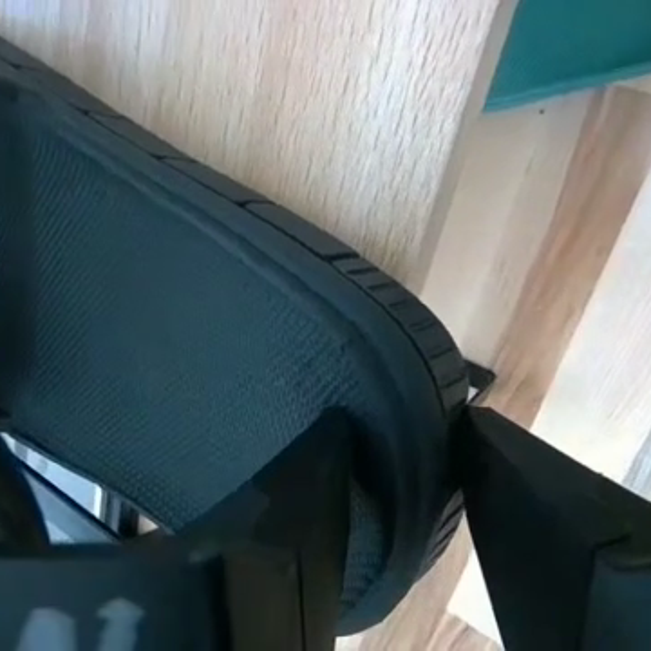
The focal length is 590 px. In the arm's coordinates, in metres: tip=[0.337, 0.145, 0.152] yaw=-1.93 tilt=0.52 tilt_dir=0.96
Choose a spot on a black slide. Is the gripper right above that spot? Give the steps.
Black slide: pixel (122, 297)
Where the gripper would land: (410, 434)
Offset right in the picture ≈ -0.061 m
Offset up in the picture ≈ 0.023 m
Picture right, in the arm's axes = (cos(yaw), sin(yaw)) = (cos(-1.93), sin(-1.93)) = (-0.352, -0.936)
Picture up, in the arm's axes = (-sin(yaw), cos(yaw)) = (0.936, -0.352)
Move = offset right × picture right + offset up × picture up = -0.061 × (-0.352, -0.936) + 0.023 × (0.936, -0.352) = (0.043, 0.049) m
Goal = tip + move = (0.337, 0.145) + (0.043, 0.049) = (0.380, 0.194) m
Length of the move = √(0.043² + 0.049²) = 0.065 m
Lined up (within 0.02 m)? 0.065 ≥ 0.02, so no
